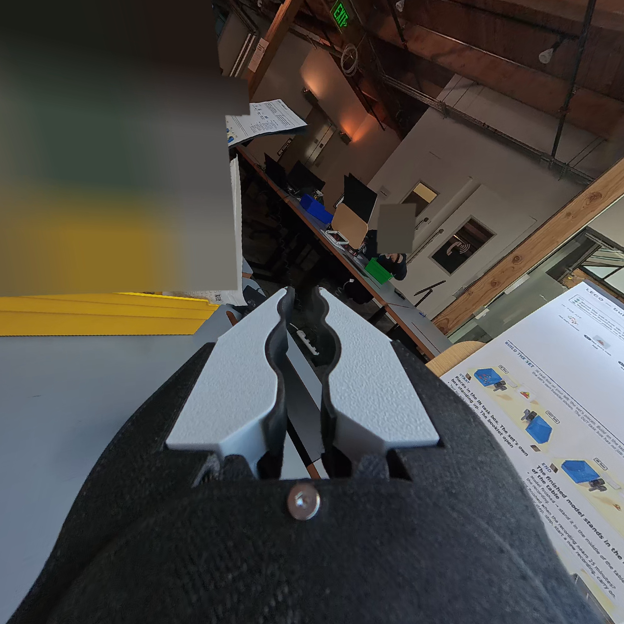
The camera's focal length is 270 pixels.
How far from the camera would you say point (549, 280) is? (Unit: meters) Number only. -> 3.32
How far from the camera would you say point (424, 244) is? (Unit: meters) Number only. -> 4.54
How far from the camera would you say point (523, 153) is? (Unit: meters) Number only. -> 3.80
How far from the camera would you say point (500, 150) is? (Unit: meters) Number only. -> 3.96
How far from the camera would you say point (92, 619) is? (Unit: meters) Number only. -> 0.04
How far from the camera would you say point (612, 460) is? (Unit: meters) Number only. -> 0.32
